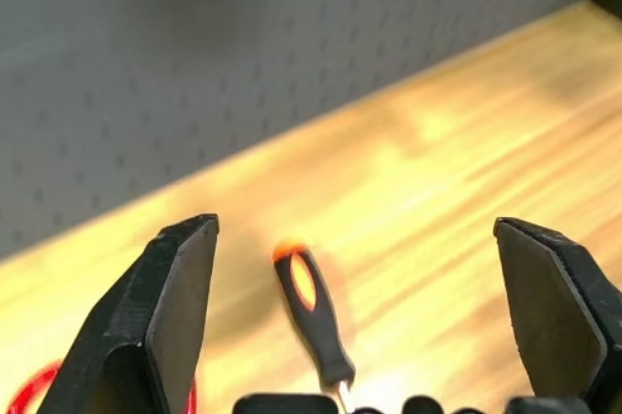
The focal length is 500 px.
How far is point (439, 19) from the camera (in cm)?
35.8
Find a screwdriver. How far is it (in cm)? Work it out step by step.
Pixel: (302, 280)
Edge pixels: (299, 334), (336, 321)
Size in pixels = sqrt((336 - 299)**2 + (334 - 321)**2) = 39 px
True size ~ 2.1 cm
Distance = focal length * true size / size in pixels = 500 * 2.1 / 39 = 26.9 cm
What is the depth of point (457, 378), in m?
0.26
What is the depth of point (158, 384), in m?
0.09
